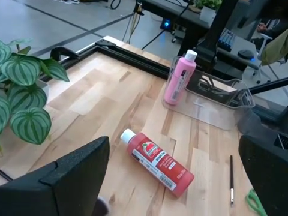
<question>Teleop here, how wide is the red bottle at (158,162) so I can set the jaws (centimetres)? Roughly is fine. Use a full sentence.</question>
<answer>To grasp the red bottle at (158,162), the gripper must open about 5 cm.</answer>
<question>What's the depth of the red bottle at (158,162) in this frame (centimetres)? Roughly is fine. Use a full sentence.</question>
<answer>The red bottle at (158,162) is at a depth of 35 cm.</answer>
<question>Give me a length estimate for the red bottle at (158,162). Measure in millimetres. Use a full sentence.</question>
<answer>The span of the red bottle at (158,162) along its longest direction is 137 mm.</answer>
